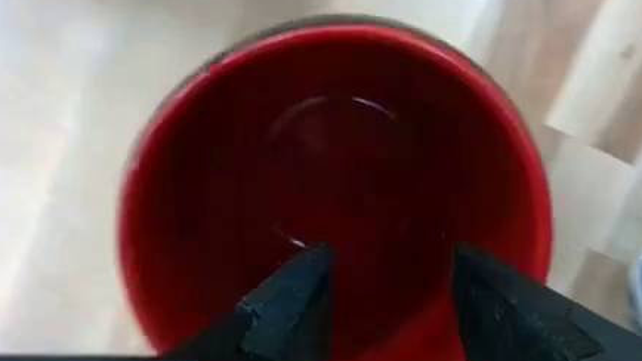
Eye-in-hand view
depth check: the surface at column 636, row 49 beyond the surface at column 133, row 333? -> No
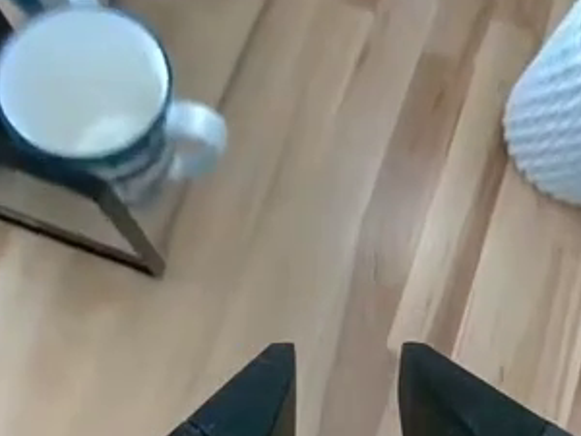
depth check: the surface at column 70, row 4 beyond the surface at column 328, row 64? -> No
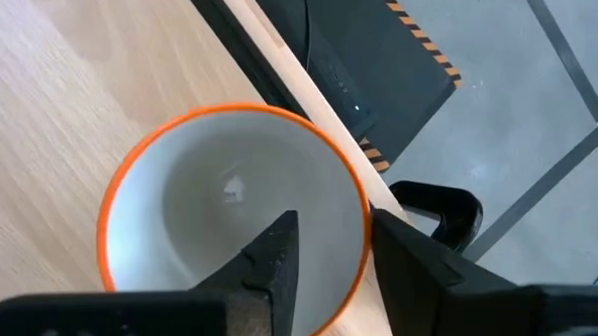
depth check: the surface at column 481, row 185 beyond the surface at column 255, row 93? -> Yes
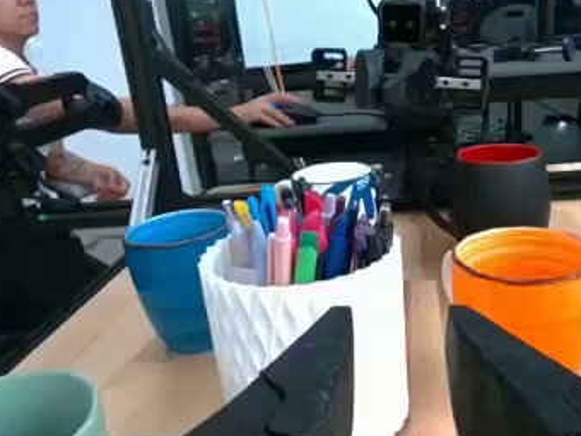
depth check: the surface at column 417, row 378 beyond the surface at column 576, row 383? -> Yes
